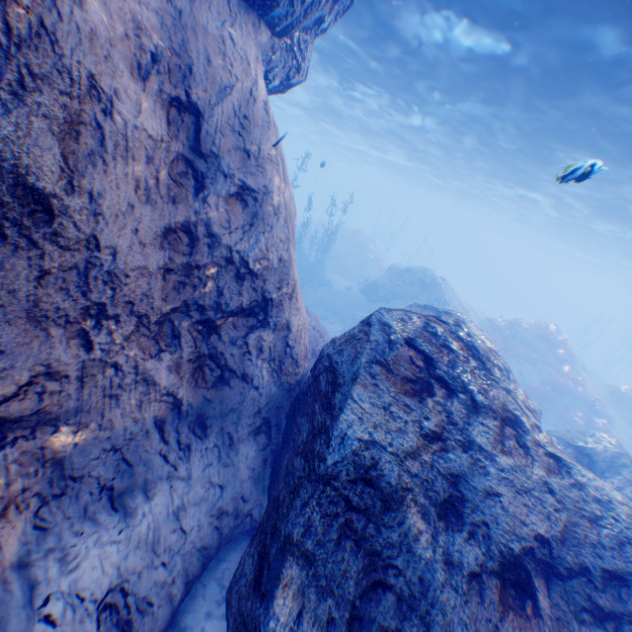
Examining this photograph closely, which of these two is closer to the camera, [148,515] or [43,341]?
[43,341]

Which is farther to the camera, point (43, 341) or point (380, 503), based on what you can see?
point (380, 503)

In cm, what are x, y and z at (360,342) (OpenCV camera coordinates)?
(67, 39, 473)

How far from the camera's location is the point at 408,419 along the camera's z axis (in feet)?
13.6

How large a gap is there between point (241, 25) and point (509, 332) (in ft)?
84.2

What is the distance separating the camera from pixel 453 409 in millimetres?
4539

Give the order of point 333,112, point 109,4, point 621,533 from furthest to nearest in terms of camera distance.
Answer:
1. point 333,112
2. point 621,533
3. point 109,4

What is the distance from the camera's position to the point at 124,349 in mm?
3824

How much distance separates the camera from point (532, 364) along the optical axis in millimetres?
22375

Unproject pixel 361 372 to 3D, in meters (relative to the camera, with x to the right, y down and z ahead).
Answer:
(0.63, 0.78, 4.34)

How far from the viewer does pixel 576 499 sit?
15.4ft

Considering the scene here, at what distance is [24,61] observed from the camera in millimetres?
2449

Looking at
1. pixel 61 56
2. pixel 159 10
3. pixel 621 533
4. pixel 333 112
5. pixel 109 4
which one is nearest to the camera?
pixel 61 56

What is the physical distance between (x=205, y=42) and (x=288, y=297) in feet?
12.4

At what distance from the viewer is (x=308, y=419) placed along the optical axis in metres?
4.48

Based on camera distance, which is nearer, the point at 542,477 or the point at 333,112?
the point at 542,477

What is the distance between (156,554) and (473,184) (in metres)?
34.2

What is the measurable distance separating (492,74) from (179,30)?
12.1 meters

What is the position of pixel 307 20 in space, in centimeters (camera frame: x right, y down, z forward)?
(-16, -557, 595)

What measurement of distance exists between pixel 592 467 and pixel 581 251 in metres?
42.3

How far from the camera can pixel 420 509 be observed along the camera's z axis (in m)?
3.62

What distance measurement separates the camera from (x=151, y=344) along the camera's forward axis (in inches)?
166

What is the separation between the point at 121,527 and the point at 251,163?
5.23 m
